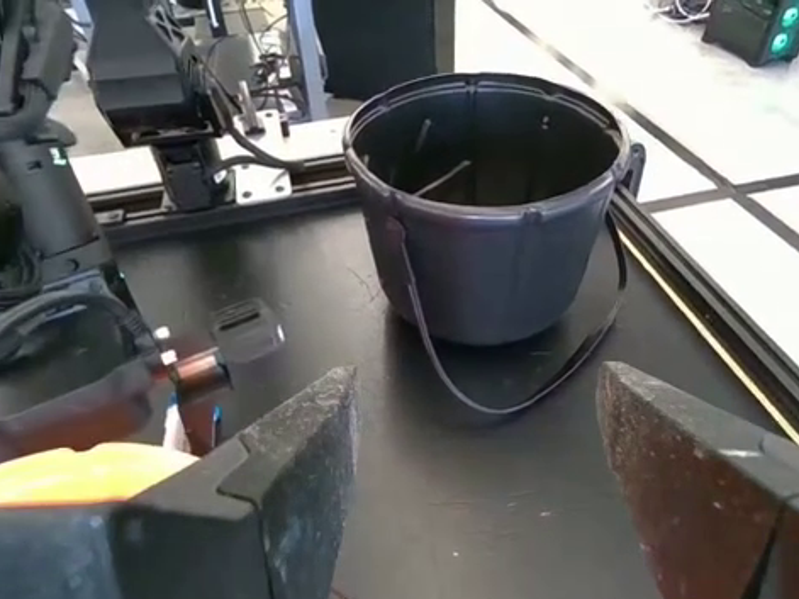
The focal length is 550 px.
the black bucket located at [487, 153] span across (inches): 6.1
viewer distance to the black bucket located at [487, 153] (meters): 0.426
